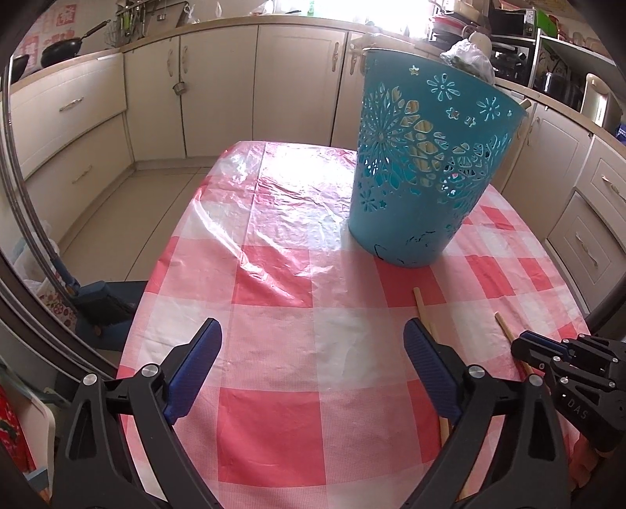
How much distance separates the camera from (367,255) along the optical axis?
20.3cm

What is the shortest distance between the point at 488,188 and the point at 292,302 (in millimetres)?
450

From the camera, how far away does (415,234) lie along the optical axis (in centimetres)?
17.0

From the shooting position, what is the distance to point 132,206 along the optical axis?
2.902 feet

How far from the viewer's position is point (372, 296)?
0.17m

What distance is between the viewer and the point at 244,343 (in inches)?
5.30

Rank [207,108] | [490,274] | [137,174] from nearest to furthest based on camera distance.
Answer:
[490,274]
[207,108]
[137,174]

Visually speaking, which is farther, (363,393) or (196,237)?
(196,237)

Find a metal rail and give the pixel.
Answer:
(21, 213)

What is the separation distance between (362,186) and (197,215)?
0.493 feet

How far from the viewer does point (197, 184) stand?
104.1 centimetres

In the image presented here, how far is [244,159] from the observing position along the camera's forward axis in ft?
0.97

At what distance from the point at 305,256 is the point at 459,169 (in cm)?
13.1

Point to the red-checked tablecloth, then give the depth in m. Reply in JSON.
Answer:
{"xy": [281, 360], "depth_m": 0.131}

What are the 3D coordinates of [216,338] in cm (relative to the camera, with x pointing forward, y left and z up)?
(10.8, 4.7, -4.2)

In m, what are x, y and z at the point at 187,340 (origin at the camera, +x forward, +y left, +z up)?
(0.128, 0.076, -0.053)

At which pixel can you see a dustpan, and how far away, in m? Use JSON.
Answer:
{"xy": [116, 337], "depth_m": 0.435}

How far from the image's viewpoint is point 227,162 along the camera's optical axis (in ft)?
0.94

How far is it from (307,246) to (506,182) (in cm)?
107.8

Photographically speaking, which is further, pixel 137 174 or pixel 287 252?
pixel 137 174

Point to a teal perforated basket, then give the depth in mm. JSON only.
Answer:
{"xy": [427, 165], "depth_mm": 129}
